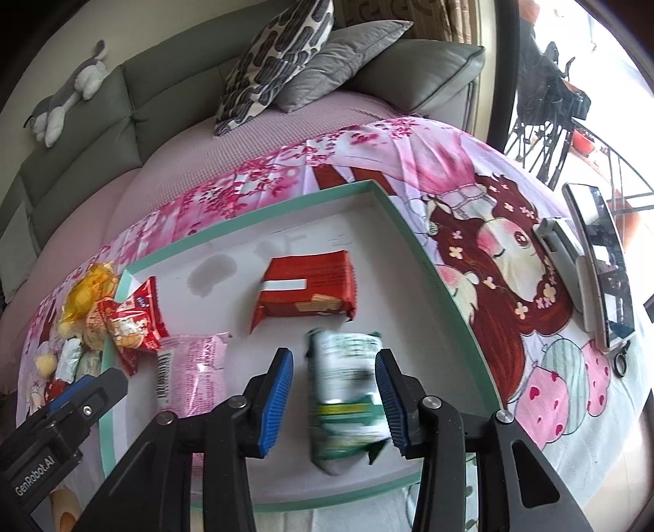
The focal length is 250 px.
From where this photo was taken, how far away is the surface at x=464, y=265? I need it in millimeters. 186 mm.
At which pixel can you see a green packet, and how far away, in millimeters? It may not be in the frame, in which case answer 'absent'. x=347, y=393, 116 mm
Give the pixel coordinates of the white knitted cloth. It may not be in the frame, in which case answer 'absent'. absent
